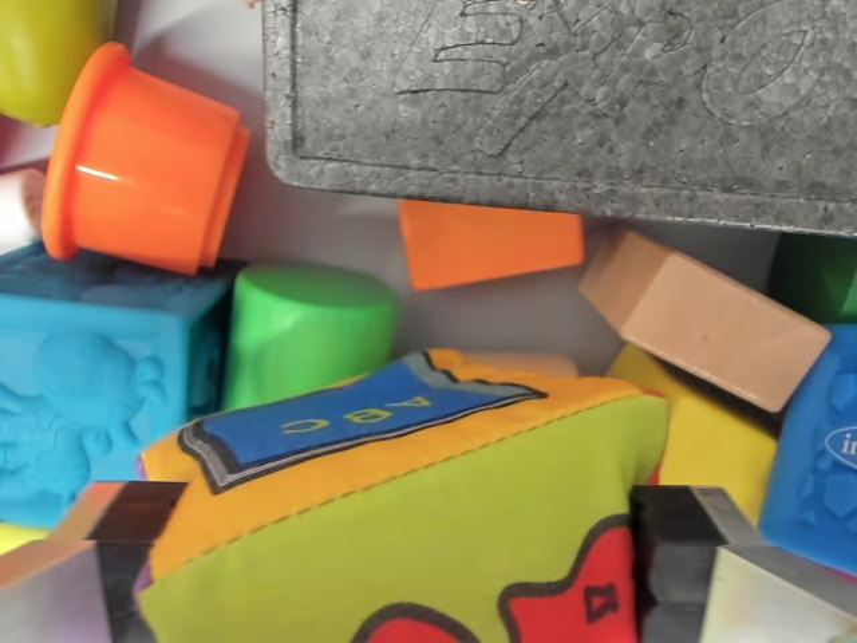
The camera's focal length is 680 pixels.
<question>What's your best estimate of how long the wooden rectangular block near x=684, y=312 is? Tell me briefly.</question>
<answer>Roughly 6.0 cm at its longest.</answer>
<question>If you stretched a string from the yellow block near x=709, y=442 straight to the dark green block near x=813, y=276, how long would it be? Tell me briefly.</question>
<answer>approx 5.1 cm</answer>
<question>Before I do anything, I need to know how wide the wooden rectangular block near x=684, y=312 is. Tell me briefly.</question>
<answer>Something like 2.3 cm.</answer>
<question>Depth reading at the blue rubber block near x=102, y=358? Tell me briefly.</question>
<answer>14.5 cm, roughly.</answer>
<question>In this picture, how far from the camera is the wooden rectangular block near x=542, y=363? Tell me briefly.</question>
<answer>I'd say 19.7 cm.</answer>
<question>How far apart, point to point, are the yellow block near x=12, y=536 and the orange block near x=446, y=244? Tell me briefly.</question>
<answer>It comes to 12.0 cm.</answer>
